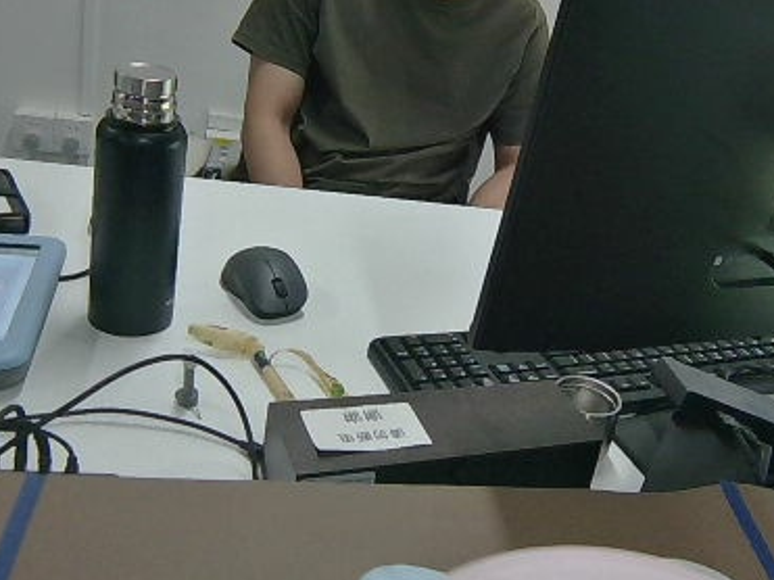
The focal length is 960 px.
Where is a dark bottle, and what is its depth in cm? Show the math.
Position in the image: (140, 134)
Endpoints: (131, 335), (145, 64)
Span in pixels = sqrt((145 - 131)**2 + (335 - 64)**2) = 271 px
True span ~ 23.1 cm
Depth = focal length * true span / span in pixels = 960 * 23.1 / 271 = 81.8 cm
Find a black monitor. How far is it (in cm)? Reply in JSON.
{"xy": [743, 40], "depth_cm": 60.5}
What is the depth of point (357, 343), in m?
0.888
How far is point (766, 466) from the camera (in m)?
0.754
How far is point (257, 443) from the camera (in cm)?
71.6
